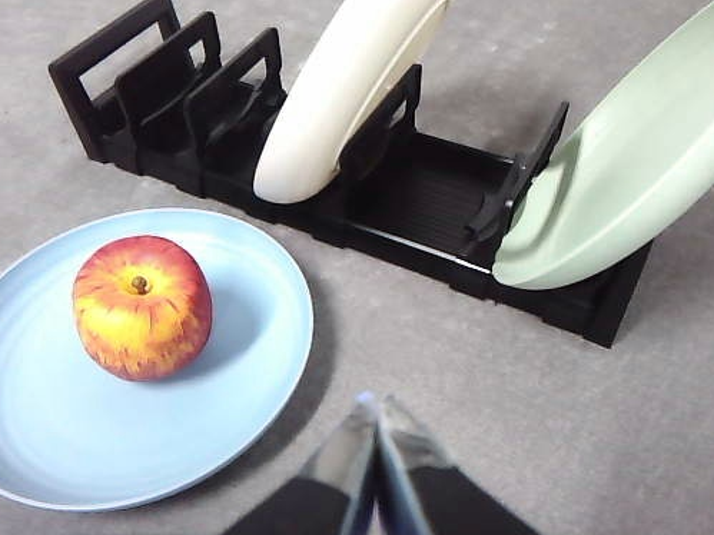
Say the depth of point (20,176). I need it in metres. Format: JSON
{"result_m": 0.496}
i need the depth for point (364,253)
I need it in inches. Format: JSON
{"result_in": 16.8}
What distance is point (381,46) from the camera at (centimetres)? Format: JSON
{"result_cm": 31.0}
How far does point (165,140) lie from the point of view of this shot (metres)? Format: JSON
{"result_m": 0.492}
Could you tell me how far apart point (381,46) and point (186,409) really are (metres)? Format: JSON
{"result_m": 0.212}
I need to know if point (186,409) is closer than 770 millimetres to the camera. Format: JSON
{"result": true}
